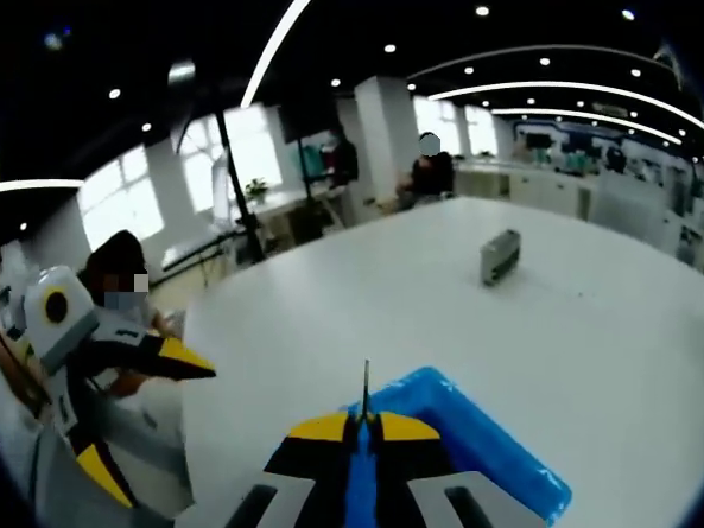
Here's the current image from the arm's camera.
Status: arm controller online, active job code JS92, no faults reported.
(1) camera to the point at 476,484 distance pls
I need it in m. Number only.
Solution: 0.039
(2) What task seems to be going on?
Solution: A robot manipulating objects on a table
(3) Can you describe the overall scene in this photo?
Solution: A gripper with yellow and black tips reaches over a large white table, with a bright blue object beneath it and a small grey object farther back. Another gripper or robot arm is visible on the left. Behind the table is an office-like room with people, bright windows and a dark ceiling with strip lights and spotlights.
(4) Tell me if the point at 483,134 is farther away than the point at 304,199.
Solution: Yes.
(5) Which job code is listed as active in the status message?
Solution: JS92
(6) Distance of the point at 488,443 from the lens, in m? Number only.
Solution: 0.131
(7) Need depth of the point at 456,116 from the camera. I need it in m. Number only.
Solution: 4.530
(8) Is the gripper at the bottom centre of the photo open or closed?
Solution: Closed, or nearly closed
